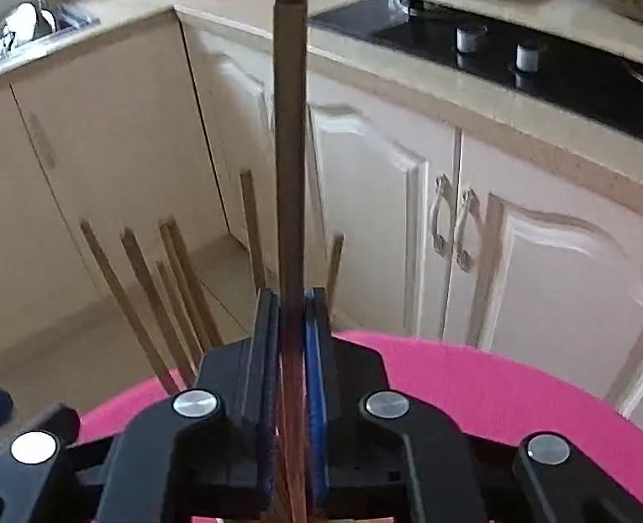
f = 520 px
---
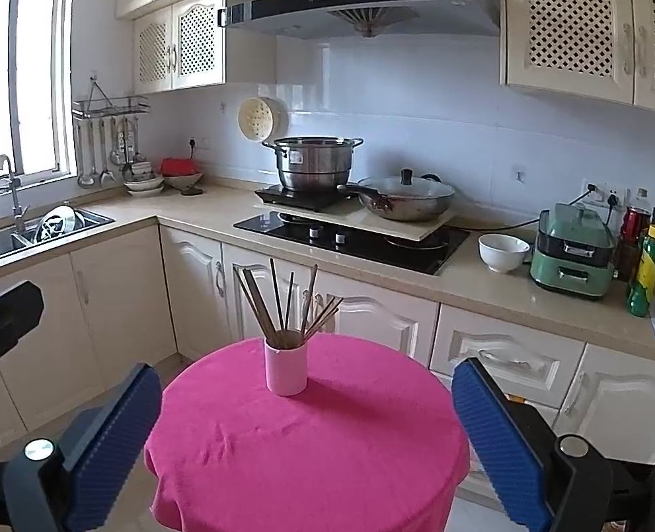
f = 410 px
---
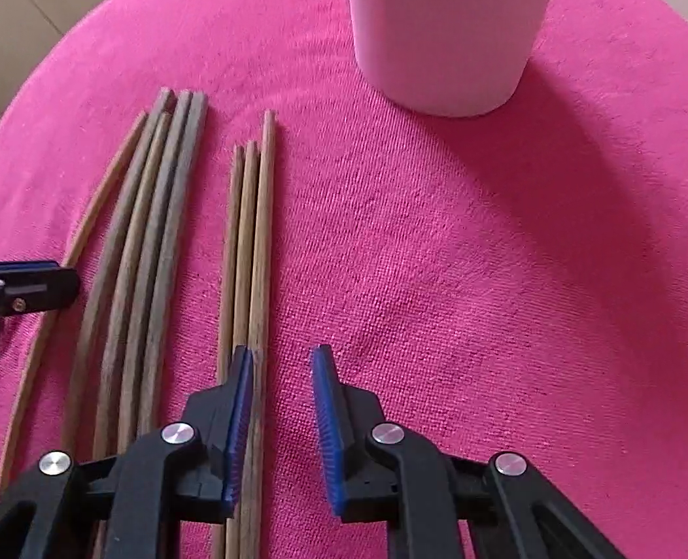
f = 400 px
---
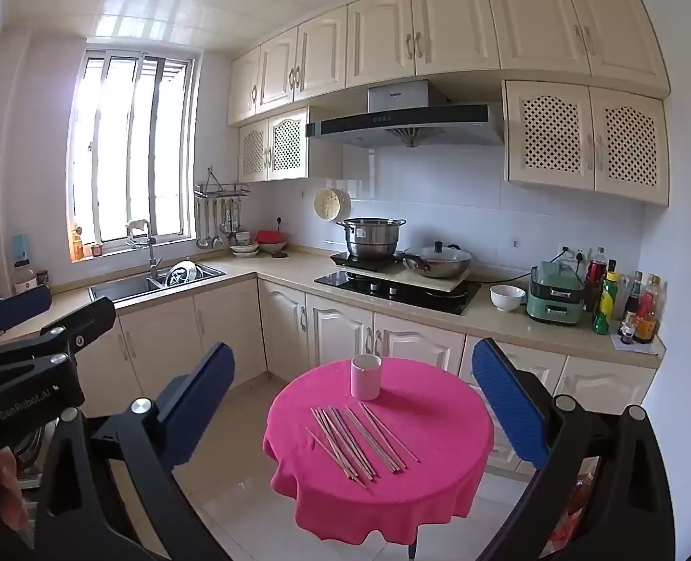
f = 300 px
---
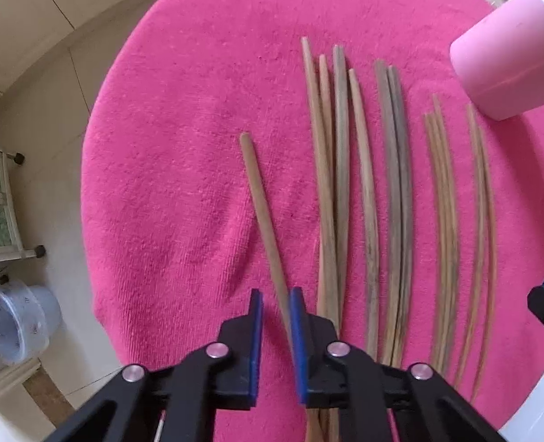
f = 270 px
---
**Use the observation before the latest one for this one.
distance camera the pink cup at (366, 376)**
75.2 centimetres

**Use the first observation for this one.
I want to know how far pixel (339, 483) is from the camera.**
7.3 centimetres

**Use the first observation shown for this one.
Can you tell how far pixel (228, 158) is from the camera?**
129.0 centimetres

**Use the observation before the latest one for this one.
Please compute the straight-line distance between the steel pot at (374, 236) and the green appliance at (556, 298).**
88.5 centimetres

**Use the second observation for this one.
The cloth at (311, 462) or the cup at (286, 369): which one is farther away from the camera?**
the cup

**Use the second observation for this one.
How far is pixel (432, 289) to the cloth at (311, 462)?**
57.4 centimetres

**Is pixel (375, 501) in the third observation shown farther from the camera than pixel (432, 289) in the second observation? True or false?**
false

